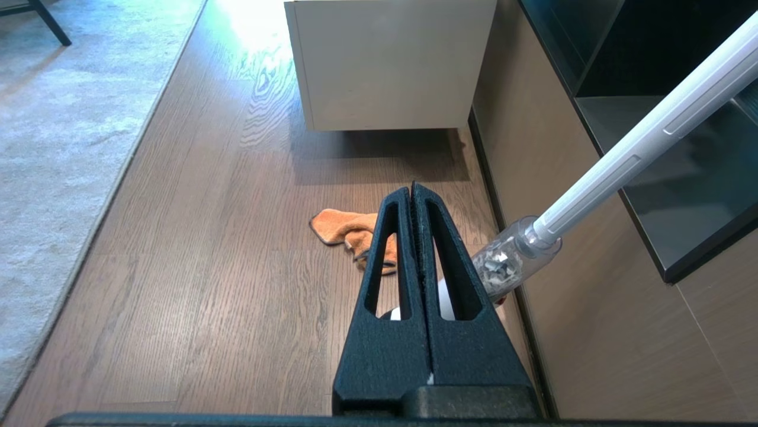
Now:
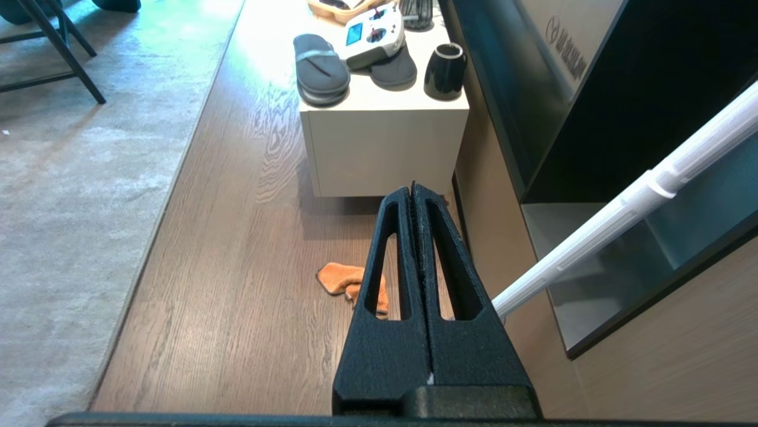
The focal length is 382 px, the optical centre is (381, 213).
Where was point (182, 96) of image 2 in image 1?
[158, 38]
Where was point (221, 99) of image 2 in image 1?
[204, 41]
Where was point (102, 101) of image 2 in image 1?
[67, 43]
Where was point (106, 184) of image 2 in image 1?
[65, 127]
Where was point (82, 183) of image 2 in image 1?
[38, 127]
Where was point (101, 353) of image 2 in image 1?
[46, 313]
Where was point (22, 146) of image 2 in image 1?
out of view
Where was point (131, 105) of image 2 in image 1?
[100, 47]
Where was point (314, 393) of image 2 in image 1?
[307, 358]
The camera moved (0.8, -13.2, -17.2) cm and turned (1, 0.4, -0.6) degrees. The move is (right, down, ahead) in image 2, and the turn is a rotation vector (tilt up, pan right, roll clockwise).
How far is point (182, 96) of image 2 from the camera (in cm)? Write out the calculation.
Match in image 1: (158, 38)
Lens distortion: small
With the camera's turn undone = (158, 38) rotated by (-1, -0.4, 0.6) degrees = (158, 43)
Disparity in y = 43 - 96 = -53 px
Pixels from centre = 43 - 213 = -170 px
Depth = (focal length * move down - pixels from centre * move ahead) / disparity = (382 * (-13.2) - (-170) * (-17.2)) / (-53) = (-5042.4 - 2924) / (-53) = -7966.4 / (-53) = 150.3 cm
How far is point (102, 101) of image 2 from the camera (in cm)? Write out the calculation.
Match in image 1: (67, 43)
Lens distortion: small
With the camera's turn undone = (67, 43) rotated by (-1, -0.4, 0.6) degrees = (67, 47)
Disparity in y = 47 - 101 = -54 px
Pixels from centre = 47 - 213 = -166 px
Depth = (focal length * move down - pixels from centre * move ahead) / disparity = (382 * (-13.2) - (-166) * (-17.2)) / (-54) = (-5042.4 - 2855.2) / (-54) = -7897.6 / (-54) = 146.3 cm
